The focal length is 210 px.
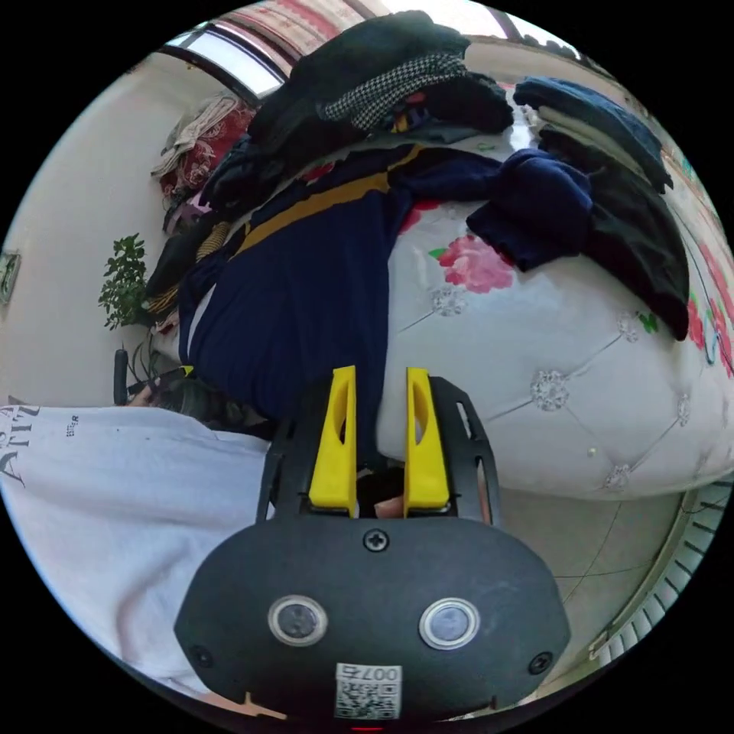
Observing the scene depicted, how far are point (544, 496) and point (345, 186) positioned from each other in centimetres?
54.7

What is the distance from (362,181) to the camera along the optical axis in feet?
0.990

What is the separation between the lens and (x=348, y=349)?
0.225 m

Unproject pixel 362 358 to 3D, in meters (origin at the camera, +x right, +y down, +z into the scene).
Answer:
(-0.007, -0.017, 0.215)

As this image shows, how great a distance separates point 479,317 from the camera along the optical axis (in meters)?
0.178

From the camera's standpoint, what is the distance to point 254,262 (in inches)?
14.72

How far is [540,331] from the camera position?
0.151 metres

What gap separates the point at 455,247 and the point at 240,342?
1.160 ft

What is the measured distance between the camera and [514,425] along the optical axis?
0.148 m

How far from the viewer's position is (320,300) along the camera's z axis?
10.24 inches

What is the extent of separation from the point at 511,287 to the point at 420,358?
0.381 feet

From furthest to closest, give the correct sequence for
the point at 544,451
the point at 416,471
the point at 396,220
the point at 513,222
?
the point at 396,220 → the point at 513,222 → the point at 544,451 → the point at 416,471

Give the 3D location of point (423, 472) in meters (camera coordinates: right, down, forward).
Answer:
(0.018, 0.032, 0.066)

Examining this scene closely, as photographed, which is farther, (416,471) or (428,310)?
(428,310)

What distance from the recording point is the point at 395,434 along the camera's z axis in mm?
198

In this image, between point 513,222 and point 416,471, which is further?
point 513,222

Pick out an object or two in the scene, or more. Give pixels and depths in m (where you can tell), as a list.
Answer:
- sweater (306, 306): 0.270 m
- bed (573, 367)

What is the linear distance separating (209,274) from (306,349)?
511 millimetres
